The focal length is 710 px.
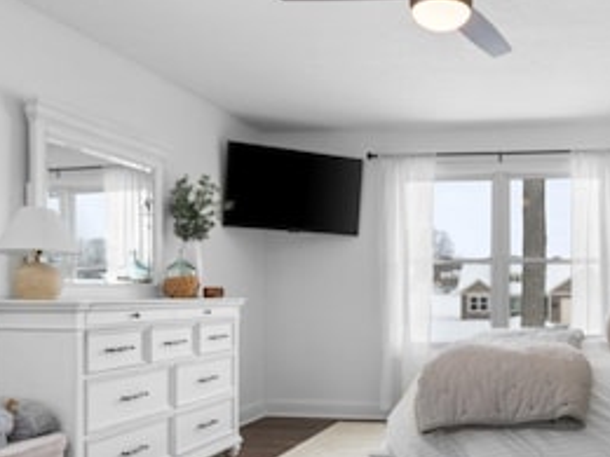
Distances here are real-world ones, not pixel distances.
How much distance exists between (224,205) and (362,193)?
3.63ft

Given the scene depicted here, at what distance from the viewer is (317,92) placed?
16.6ft

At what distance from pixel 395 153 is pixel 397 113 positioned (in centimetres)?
52

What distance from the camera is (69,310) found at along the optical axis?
130 inches

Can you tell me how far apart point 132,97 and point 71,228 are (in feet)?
3.34

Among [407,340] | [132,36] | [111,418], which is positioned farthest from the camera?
[407,340]

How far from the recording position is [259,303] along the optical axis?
243 inches

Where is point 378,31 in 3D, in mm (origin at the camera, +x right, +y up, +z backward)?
(414, 1022, -3842)

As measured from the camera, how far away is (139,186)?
4.68m

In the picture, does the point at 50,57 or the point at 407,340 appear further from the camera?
the point at 407,340

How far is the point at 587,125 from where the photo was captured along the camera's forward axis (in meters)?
5.42

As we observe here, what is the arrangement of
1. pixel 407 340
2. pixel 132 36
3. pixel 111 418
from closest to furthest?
pixel 111 418 < pixel 132 36 < pixel 407 340

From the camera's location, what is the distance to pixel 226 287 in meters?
5.71

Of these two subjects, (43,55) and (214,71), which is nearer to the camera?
(43,55)

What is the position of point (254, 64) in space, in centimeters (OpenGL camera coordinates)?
(-25, 97, -459)

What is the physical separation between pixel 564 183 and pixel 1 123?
3.89 m

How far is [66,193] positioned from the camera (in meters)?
4.05

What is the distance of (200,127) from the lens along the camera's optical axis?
18.0 ft

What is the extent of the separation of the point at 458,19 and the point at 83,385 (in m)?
2.20

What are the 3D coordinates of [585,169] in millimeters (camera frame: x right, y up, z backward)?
(2224, 481, -5376)

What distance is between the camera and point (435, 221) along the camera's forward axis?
19.3 feet

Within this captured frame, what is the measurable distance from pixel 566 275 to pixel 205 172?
288 centimetres

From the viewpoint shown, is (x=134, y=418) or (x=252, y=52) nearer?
(x=134, y=418)
